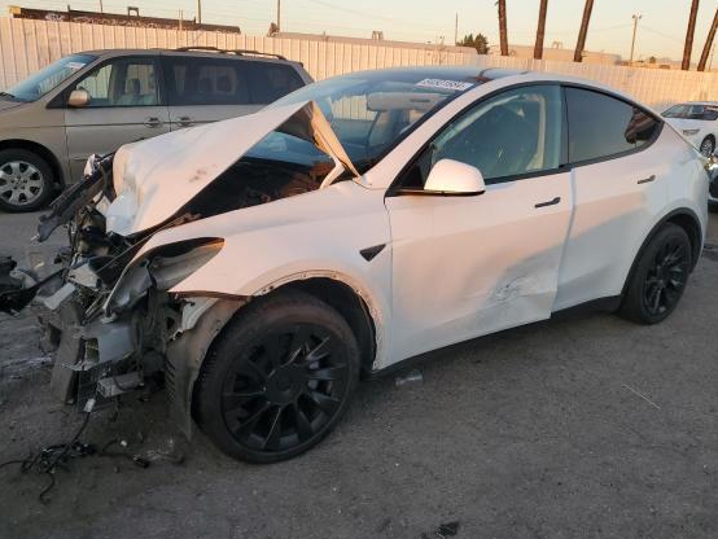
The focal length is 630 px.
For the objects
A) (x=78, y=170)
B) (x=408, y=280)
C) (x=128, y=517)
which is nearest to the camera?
(x=128, y=517)

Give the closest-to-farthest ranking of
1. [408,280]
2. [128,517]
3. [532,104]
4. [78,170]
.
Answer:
[128,517] → [408,280] → [532,104] → [78,170]

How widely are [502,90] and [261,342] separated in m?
1.87

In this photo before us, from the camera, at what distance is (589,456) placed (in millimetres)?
2984

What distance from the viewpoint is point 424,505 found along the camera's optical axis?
2616 millimetres

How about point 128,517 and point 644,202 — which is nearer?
point 128,517

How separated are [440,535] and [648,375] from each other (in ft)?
6.70

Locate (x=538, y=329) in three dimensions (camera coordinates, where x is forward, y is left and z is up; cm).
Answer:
(437, -125, -42)

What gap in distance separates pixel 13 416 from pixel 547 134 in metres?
3.17

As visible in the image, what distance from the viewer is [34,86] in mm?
7423

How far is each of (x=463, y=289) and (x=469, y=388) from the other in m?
0.70

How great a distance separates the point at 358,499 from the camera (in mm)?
2645

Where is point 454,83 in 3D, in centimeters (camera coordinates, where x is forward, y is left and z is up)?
(344, -52, 102)

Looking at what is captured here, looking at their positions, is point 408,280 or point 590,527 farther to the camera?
point 408,280

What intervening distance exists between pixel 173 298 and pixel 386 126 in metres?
1.39

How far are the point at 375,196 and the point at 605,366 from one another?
80.2 inches

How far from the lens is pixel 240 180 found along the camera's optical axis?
10.4 ft

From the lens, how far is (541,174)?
11.4 feet

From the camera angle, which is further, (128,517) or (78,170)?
(78,170)

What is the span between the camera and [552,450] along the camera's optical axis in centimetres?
303

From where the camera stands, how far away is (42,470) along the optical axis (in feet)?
8.89

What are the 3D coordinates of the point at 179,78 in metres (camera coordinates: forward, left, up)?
(7.65, 2.17, 2.31)

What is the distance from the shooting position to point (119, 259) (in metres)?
2.56
